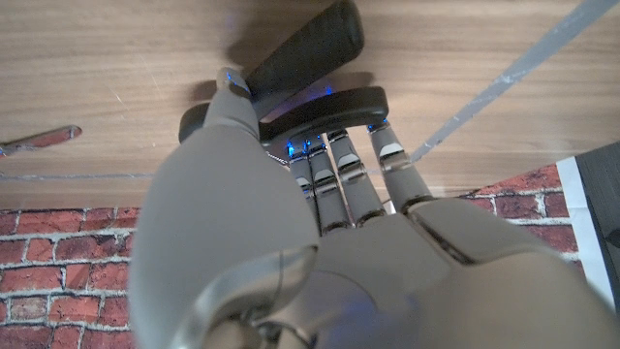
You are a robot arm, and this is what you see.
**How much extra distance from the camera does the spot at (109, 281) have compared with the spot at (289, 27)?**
About 0.428 meters.

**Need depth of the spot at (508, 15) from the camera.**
About 0.112 meters.

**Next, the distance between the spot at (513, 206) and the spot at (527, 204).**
About 0.025 meters.

